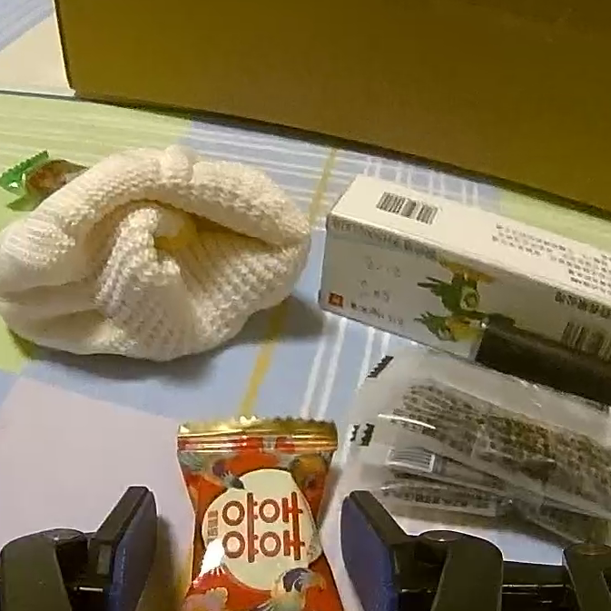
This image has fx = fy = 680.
Which one's nearer, the white cloth or the box at pixel 514,13? The white cloth
the white cloth, width
Give it in cm. Roughly is fine. Write numbers in words. Eight centimetres
